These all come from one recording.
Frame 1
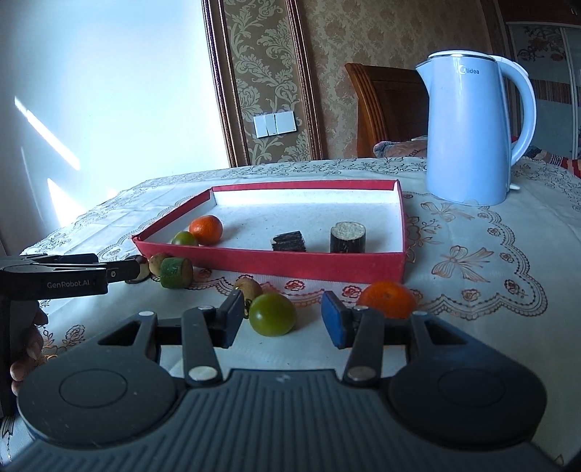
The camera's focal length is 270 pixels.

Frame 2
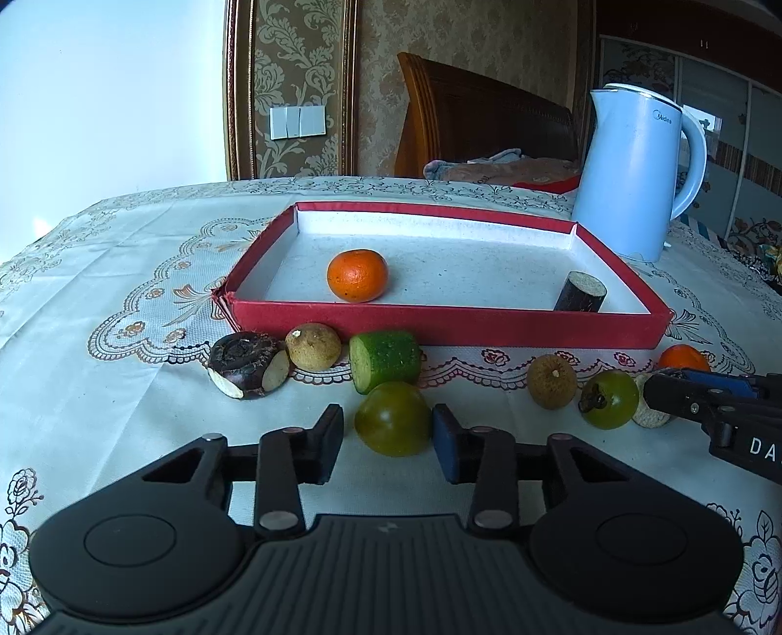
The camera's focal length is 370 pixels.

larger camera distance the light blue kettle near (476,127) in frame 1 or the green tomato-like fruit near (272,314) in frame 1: light blue kettle
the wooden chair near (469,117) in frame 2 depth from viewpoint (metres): 1.291
